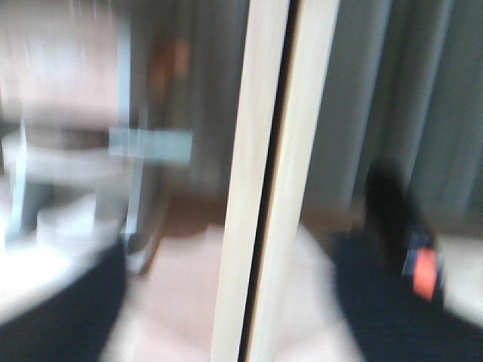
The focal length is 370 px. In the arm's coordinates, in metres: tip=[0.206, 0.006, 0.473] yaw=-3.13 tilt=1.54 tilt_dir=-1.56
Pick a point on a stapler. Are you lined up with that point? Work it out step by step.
Stapler: pixel (423, 267)
Spot straight below the gripper: below the picture
Gap right in the picture ≈ 0.170 m
Gap up in the picture ≈ 0.147 m
Picture right, in the arm's axes = (cos(yaw), sin(yaw)) = (cos(-3.13), sin(-3.13)) = (-1.000, -0.012)
Picture up, in the arm's axes = (-sin(yaw), cos(yaw)) = (0.012, -1.000)
Move = gap right × picture right + gap up × picture up = 0.170 × (-1.000, -0.012) + 0.147 × (0.012, -1.000) = (-0.168, -0.149) m
Target = tip + move = (0.206, 0.006) + (-0.168, -0.149) = (0.038, -0.143) m
Distance to move = √((-0.168)² + (-0.149)²) = 0.225 m
Lined up (within 0.02 m)? 0.225 ≥ 0.02, so no
